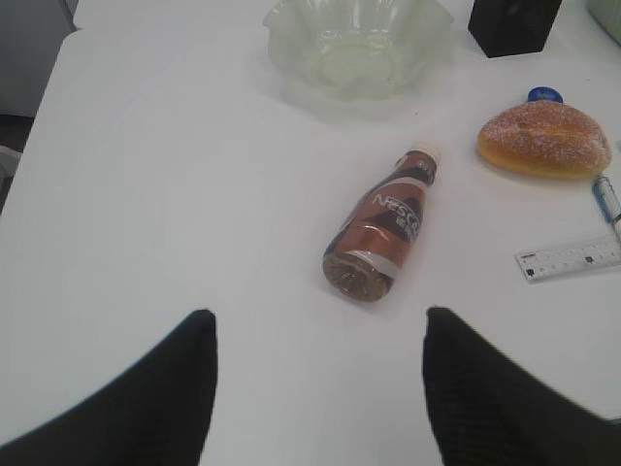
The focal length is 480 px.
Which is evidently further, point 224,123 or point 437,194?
point 224,123

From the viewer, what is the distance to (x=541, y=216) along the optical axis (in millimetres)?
441

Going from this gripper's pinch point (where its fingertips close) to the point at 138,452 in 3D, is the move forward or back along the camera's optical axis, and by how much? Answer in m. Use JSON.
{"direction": "back", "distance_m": 0.049}

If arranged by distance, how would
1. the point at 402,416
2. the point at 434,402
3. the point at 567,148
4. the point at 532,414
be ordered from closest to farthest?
1. the point at 532,414
2. the point at 434,402
3. the point at 402,416
4. the point at 567,148

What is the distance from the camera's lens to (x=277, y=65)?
523 mm

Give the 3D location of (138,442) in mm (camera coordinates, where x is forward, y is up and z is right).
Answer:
(71, -33, -26)

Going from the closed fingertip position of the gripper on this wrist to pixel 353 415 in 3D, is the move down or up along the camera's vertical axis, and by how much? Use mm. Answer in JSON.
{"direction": "down", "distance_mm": 107}

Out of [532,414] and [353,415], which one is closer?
[532,414]

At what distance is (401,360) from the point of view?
36.1 cm

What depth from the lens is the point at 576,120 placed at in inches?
16.90

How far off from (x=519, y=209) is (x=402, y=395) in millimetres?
212

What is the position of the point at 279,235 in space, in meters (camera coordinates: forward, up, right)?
(0.435, -0.017, -0.029)

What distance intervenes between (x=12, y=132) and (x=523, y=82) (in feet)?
5.346

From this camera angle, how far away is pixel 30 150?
51.1 cm

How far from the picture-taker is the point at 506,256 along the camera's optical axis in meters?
0.415

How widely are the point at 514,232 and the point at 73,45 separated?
1.929ft

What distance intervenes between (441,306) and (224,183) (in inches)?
9.32

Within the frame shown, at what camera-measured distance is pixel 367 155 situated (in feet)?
1.624

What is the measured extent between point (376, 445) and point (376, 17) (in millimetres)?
503

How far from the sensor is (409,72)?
568mm

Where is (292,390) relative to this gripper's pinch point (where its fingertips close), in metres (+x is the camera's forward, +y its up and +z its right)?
(0.229, -0.095, -0.016)

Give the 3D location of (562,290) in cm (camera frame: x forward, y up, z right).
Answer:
(39.3, -6.0, 20.4)

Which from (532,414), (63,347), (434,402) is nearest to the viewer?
(532,414)

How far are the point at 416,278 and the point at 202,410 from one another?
1.046ft

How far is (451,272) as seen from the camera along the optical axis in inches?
16.03

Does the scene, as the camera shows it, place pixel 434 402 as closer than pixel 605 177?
Yes

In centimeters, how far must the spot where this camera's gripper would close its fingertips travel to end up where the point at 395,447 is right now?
24.5
